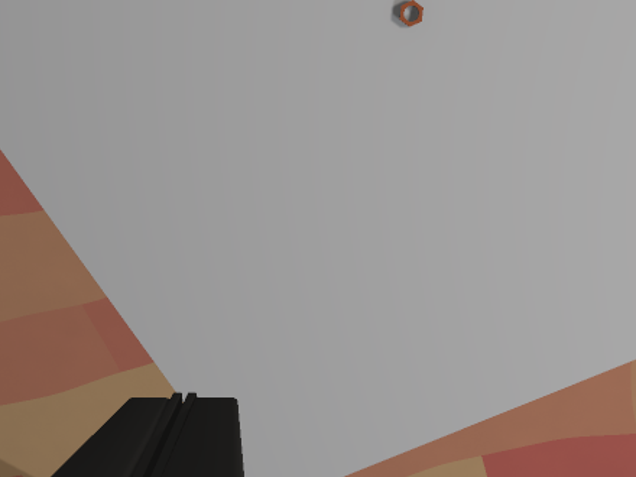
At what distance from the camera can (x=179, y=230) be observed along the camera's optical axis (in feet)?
1.043

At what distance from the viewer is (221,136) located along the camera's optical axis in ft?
0.983

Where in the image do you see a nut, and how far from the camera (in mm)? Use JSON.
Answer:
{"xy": [419, 12], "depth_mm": 267}

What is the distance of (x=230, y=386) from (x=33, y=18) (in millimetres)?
211

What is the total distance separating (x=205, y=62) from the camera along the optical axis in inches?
11.38

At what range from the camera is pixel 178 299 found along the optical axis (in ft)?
1.087

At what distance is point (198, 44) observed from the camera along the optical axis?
0.287 metres

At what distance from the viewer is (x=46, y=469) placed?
0.380 meters

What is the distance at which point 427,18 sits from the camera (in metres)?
0.272

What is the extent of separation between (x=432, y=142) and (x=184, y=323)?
0.537 ft

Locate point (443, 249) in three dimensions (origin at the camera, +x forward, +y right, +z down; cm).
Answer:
(30.6, 6.3, 0.6)

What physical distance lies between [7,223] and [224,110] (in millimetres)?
134

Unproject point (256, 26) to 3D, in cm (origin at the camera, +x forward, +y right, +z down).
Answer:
(28.1, -2.8, -9.6)

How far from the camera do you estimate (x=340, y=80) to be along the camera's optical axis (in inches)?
11.22
